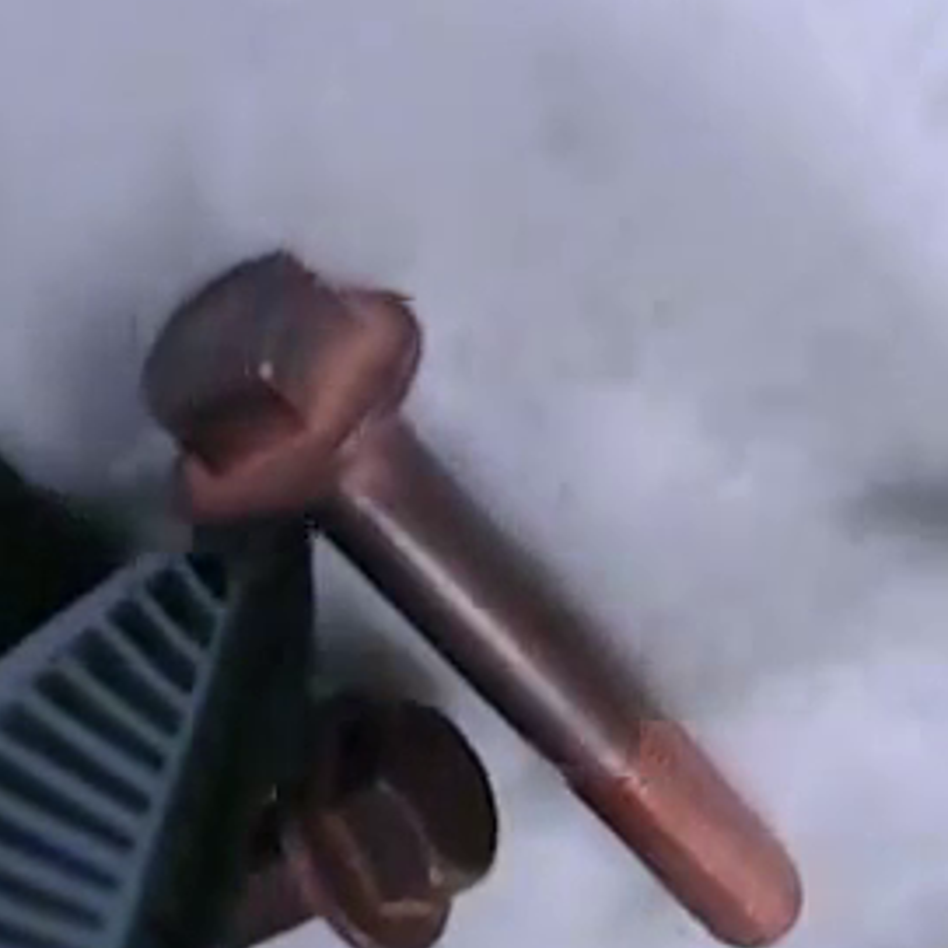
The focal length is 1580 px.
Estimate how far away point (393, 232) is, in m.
0.115
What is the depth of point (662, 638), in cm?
12.9
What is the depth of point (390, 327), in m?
0.117
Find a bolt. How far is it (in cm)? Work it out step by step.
Position in the image: (383, 834)
Endpoints: (348, 942), (415, 703)
Apparent size = √((415 − 348)² + (942 − 703)²) = 248 px
Real size ≈ 1.8 cm
Depth = focal length × real size / apparent size = 1580 × 1.8 / 248 = 11.5 cm
